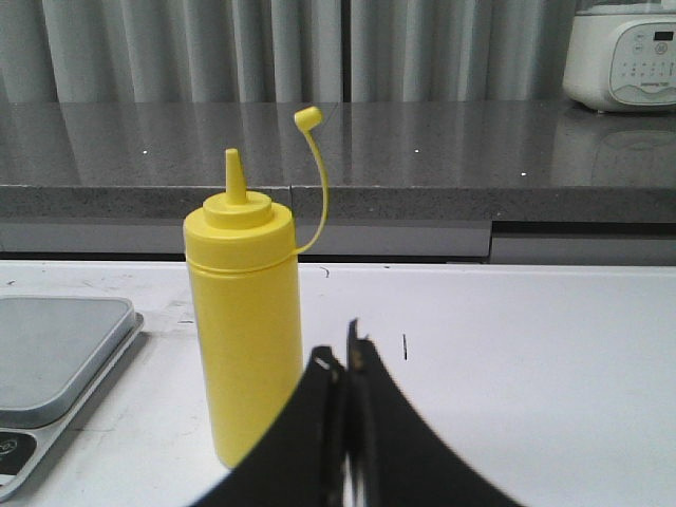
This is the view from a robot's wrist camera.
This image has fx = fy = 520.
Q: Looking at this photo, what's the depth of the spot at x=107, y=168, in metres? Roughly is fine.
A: Looks like 0.66 m.
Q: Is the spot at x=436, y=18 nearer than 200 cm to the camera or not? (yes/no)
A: Yes.
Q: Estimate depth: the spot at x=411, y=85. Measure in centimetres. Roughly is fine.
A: Roughly 111 cm from the viewpoint.
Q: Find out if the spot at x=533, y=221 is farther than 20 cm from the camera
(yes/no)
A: Yes.
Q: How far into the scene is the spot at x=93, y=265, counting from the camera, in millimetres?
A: 619 mm from the camera.
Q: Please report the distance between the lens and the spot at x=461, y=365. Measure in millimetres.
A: The spot at x=461, y=365 sits about 429 mm away.
